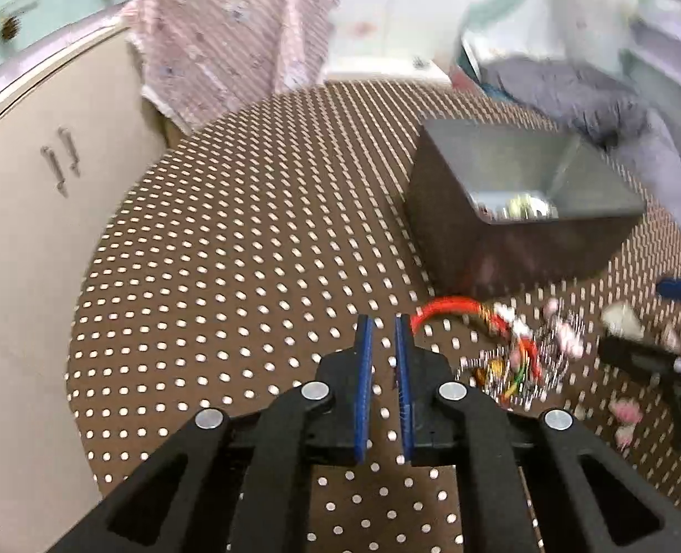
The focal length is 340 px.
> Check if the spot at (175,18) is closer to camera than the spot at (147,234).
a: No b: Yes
a
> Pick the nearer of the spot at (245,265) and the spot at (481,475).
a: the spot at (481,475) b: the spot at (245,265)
a
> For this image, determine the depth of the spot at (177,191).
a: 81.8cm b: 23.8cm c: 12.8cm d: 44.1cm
b
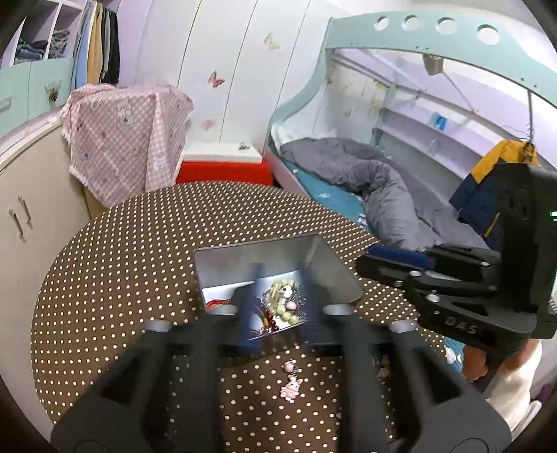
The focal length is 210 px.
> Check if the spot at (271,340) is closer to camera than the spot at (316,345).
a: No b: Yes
a
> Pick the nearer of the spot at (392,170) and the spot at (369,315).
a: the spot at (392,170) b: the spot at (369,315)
b
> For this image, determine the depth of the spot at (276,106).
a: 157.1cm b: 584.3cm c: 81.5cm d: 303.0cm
a
